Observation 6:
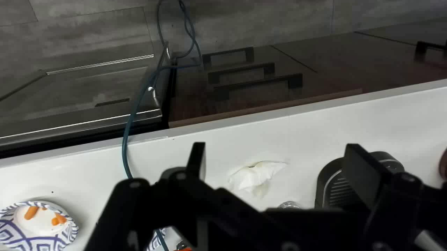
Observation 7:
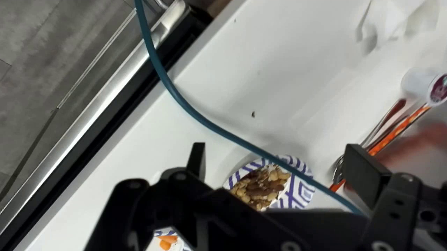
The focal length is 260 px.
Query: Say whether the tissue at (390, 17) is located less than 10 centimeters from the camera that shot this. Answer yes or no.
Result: no
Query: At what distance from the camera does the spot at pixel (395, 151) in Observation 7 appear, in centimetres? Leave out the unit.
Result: 41.3
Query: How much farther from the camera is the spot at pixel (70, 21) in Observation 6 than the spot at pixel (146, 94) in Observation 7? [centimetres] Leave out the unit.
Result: 88.0
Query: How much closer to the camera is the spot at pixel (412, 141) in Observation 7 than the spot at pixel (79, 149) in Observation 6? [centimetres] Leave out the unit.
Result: 11.0
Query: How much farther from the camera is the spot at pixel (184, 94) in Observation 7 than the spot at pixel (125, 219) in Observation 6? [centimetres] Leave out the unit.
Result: 19.6
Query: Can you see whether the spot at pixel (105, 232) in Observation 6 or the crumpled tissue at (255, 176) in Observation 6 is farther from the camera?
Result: crumpled tissue at (255, 176) in Observation 6
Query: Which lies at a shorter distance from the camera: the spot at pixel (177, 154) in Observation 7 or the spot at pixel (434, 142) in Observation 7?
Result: spot at pixel (177, 154) in Observation 7
